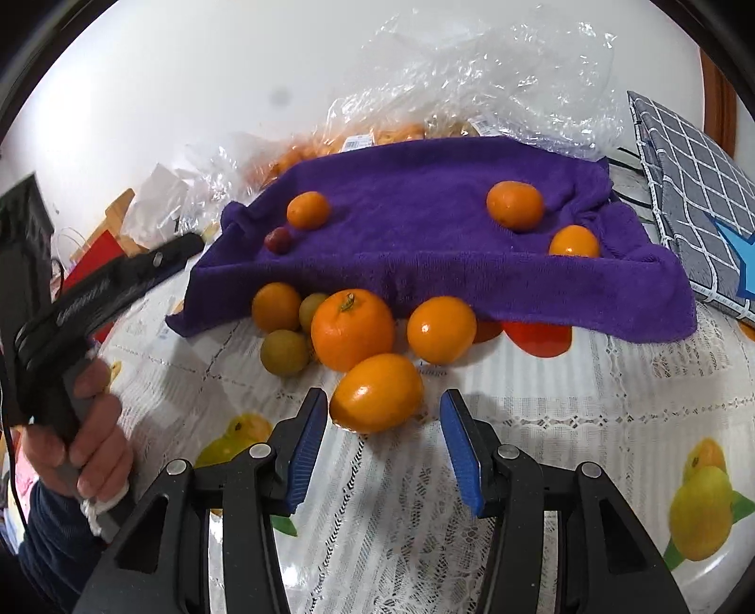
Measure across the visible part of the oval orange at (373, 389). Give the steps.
Actual span ≈ 3.0 cm
Opposite edges: (362, 361), (389, 429)
Apparent span = √((389 − 362)² + (429 − 361)²) = 73 px
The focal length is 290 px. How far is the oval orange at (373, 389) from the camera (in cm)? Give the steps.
Distance from the camera = focal length × actual span ÷ apparent span = 290 × 3.0 ÷ 73 = 11.9 cm
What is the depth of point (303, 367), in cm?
15.6
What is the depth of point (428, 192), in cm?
24.9
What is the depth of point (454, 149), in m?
0.26
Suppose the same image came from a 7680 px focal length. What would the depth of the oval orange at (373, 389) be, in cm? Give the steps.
Distance from the camera = focal length × actual span ÷ apparent span = 7680 × 3.0 ÷ 73 = 315.6 cm
